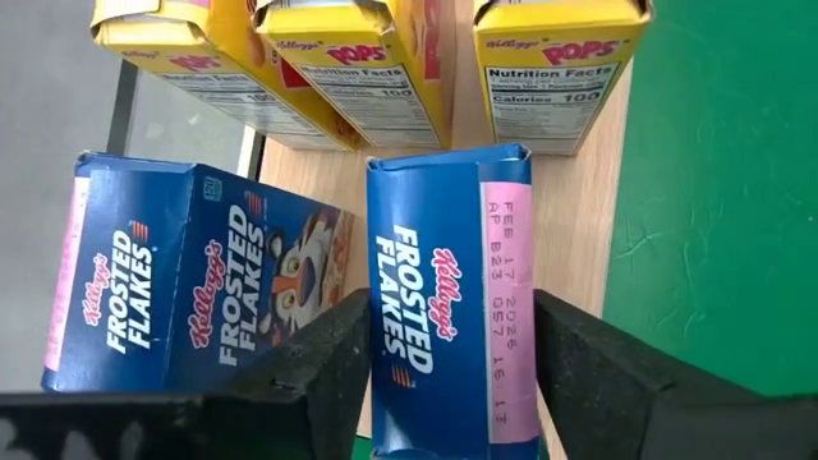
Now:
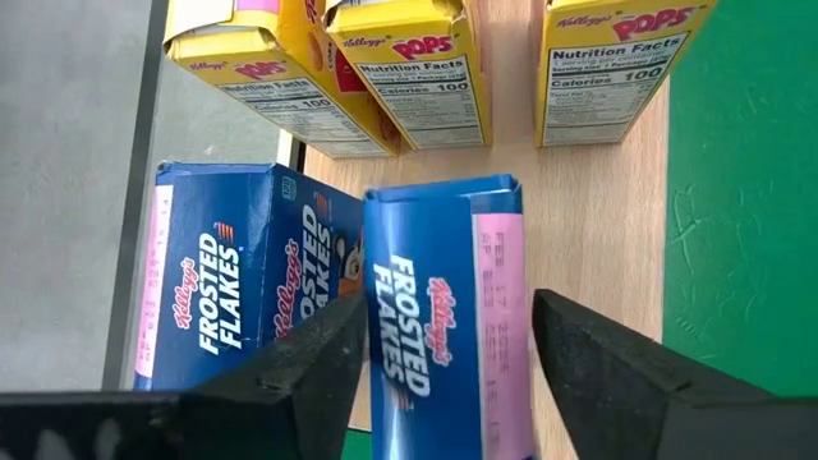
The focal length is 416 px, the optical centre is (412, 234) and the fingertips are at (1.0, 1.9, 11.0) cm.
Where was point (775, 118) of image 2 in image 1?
[731, 141]
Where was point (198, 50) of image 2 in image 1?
[127, 38]
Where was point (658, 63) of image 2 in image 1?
[595, 88]
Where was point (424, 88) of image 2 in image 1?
[369, 92]
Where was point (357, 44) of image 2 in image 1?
[289, 46]
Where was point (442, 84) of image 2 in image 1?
[386, 90]
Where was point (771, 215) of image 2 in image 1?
[718, 236]
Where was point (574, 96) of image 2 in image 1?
[518, 111]
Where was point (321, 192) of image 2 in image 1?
[254, 191]
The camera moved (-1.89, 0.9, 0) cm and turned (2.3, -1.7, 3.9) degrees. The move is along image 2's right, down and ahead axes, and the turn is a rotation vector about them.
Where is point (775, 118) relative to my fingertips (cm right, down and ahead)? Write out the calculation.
Same point in image 1: (731, 141)
Lens distortion: small
Without the rotation = (731, 141) rotated by (-2.3, 1.7, -3.9) degrees = (741, 134)
Parallax in x = 741 − 775 = -34 px
Pixels from centre = 741 − 412 = 329 px
Depth = (focal length × move right − pixels from centre × move ahead) ÷ parallax = (416 × (-1.89) − 329 × 0) ÷ (-34) = (-786.24 − 0) ÷ (-34) = -786.24 ÷ (-34) = 23.1 cm
Right of the camera ≈ 20.5 cm
Down from the camera ≈ -6.5 cm
From the fingertips = (right, down, depth) − fingertips = (20.5, -6.5, 23.1) − (1.0, 1.9, 11.0) = (19.5, -8.4, 12.1) cm
Between the fingers? no
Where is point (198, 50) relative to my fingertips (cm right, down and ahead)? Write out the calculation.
Same point in image 1: (127, 38)
Lens distortion: small
Without the rotation = (127, 38) rotated by (-2.3, 1.7, -3.9) degrees = (138, 80)
Parallax in x = 138 − 198 = -60 px
Pixels from centre = 138 − 412 = -274 px
Depth = (focal length × move right − pixels from centre × move ahead) ÷ parallax = (416 × (-1.89) − (-274) × 0) ÷ (-60) = (-786.24 − 0) ÷ (-60) = -786.24 ÷ (-60) = 13.1 cm
Right of the camera = (x − centre x) × depth ÷ focal length = (198 − 412) × 13.1 ÷ 416 = -6.7 cm
Down from the camera = (y − centre y) × depth ÷ focal length = (50 − 234) × 13.1 ÷ 416 = -5.8 cm
From the fingertips = (right, down, depth) − fingertips = (-6.7, -5.8, 13.1) − (1.0, 1.9, 11.0) = (-7.7, -7.7, 2.1) cm
Between the fingers? no
